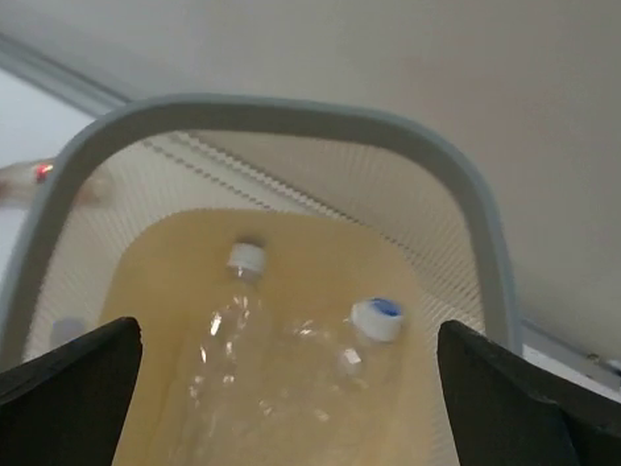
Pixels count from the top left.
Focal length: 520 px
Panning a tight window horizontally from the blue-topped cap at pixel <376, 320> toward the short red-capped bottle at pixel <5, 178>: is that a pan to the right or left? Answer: left
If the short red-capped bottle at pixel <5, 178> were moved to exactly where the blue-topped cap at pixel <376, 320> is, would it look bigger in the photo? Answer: yes
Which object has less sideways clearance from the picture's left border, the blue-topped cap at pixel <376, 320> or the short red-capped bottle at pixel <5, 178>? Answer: the short red-capped bottle
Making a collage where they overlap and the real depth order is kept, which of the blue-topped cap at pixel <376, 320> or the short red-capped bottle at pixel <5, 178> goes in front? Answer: the blue-topped cap
